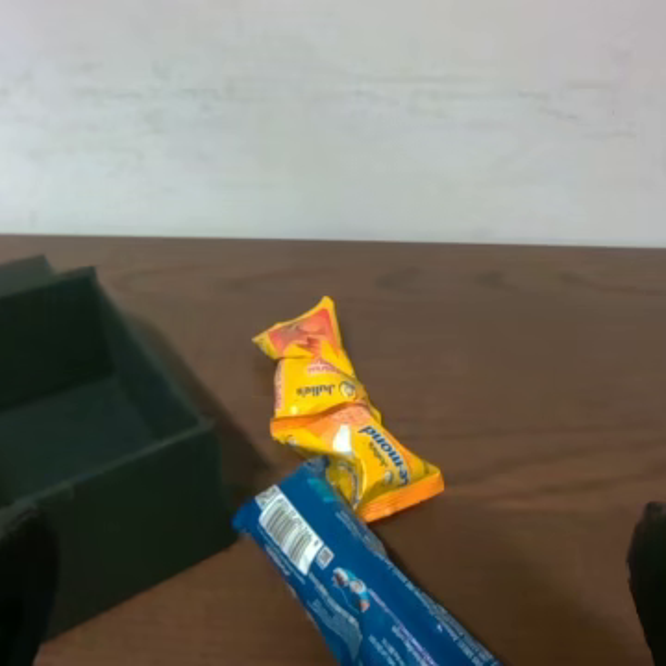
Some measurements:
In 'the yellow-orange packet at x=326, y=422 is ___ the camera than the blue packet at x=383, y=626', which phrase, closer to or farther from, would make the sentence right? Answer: farther from
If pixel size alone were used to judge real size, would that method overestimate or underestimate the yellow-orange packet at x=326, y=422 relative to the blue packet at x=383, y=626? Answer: underestimate
